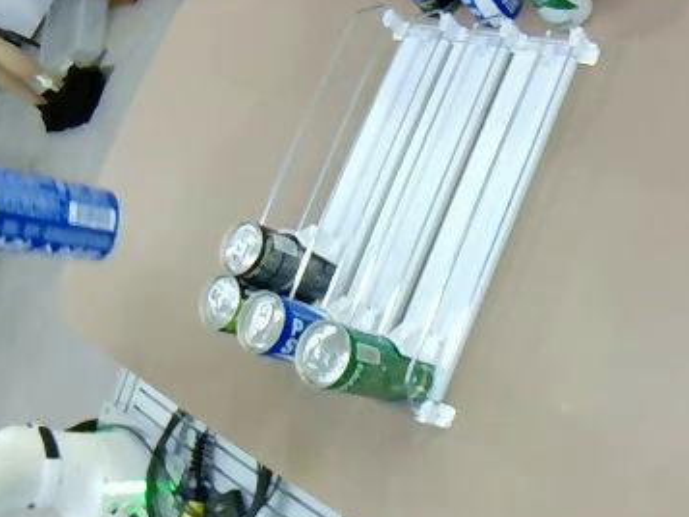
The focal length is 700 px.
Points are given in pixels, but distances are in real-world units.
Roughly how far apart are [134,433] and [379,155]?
24.34 inches

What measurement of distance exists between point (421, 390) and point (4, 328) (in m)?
3.003

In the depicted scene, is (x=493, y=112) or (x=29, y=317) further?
(x=29, y=317)

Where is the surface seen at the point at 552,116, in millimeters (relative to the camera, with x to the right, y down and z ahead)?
(187, -133, 618)

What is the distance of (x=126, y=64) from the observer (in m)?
2.968

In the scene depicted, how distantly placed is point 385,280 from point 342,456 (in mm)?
174

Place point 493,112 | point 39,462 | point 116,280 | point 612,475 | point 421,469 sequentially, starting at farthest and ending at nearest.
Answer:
1. point 116,280
2. point 39,462
3. point 493,112
4. point 421,469
5. point 612,475

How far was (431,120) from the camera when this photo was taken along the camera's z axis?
701mm

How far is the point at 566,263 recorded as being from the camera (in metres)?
0.577

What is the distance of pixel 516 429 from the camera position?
56.2 cm

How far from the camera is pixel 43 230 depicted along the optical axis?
435 mm

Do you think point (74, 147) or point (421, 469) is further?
point (74, 147)

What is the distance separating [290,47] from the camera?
0.880 m

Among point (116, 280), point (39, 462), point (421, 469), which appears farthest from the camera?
point (116, 280)

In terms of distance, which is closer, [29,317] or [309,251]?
[309,251]

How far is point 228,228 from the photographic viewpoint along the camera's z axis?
0.846 metres

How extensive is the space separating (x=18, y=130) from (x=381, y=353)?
363.6cm

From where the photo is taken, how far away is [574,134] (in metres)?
0.608

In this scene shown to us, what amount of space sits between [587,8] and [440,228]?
0.849ft

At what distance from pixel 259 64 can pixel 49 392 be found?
222.5 cm

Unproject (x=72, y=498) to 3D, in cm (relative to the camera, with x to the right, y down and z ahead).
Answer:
(-40.2, 33.0, 92.1)

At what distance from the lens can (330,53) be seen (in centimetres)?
82.8

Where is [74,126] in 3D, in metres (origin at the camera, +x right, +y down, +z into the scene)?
(-1.272, -0.633, 3.104)
